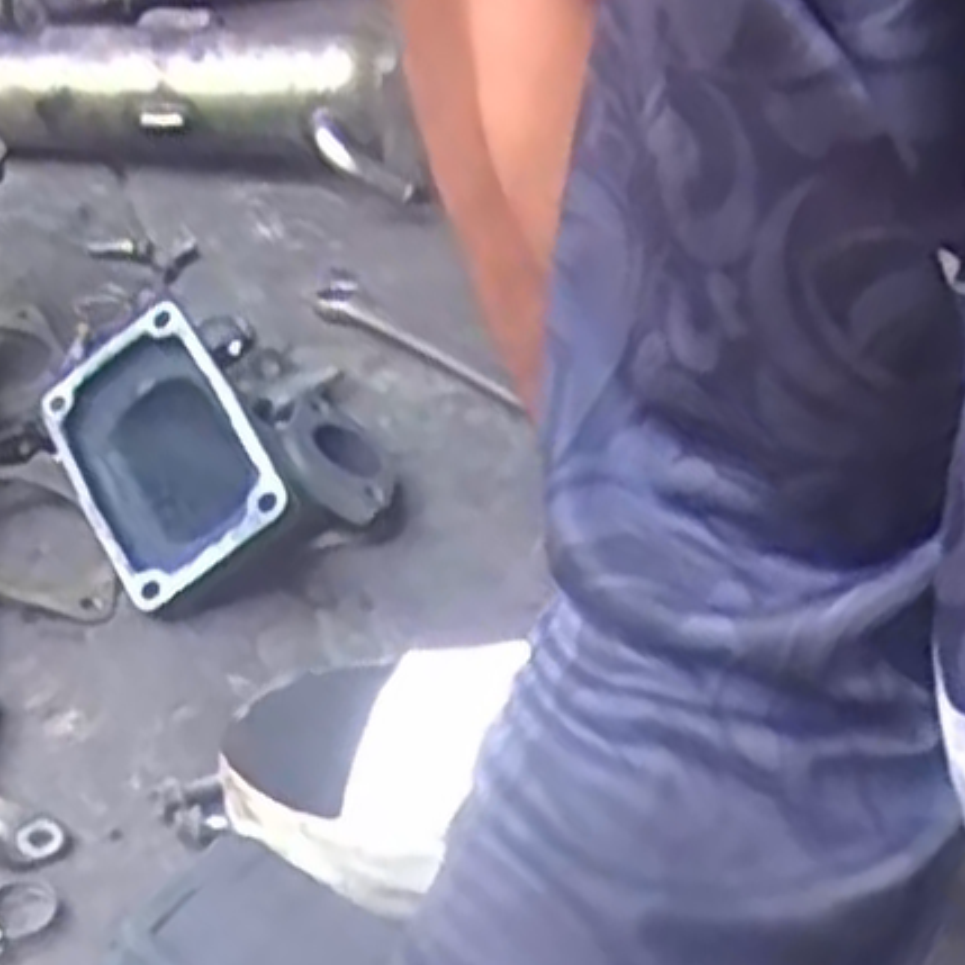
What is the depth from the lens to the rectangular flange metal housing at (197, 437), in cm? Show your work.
Opposite edges: (143, 308), (272, 553)
True size parallel to the image plane ≈ 14.7 cm
Size in the image = √((272 − 143)² + (553 − 308)²) = 277 px
Focal length ≈ 1610 px
Depth = focal length × true size ÷ size in the image = 1610 × 14.7 ÷ 277 = 85.4 cm
